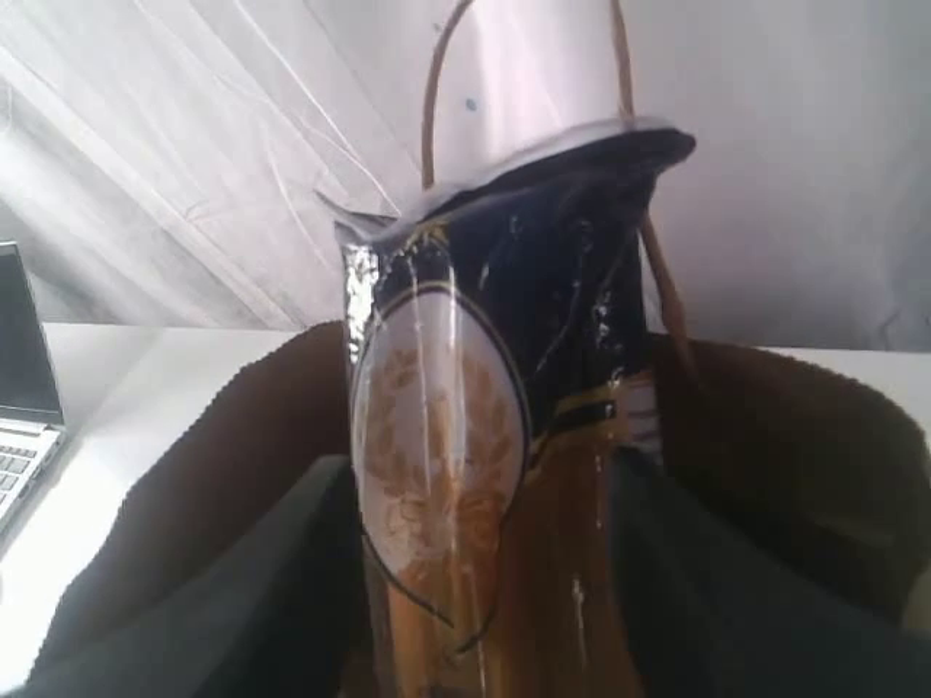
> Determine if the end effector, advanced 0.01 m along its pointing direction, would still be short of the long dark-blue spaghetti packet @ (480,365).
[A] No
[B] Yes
[B]
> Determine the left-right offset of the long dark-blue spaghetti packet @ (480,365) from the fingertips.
0.002 m right
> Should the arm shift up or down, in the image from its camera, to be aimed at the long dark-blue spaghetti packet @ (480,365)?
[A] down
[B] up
[B]
